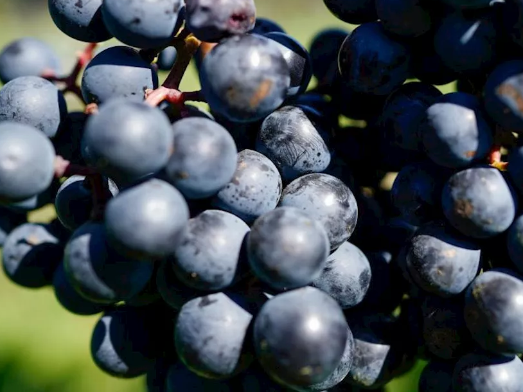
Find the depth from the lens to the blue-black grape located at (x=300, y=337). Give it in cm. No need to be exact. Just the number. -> 15
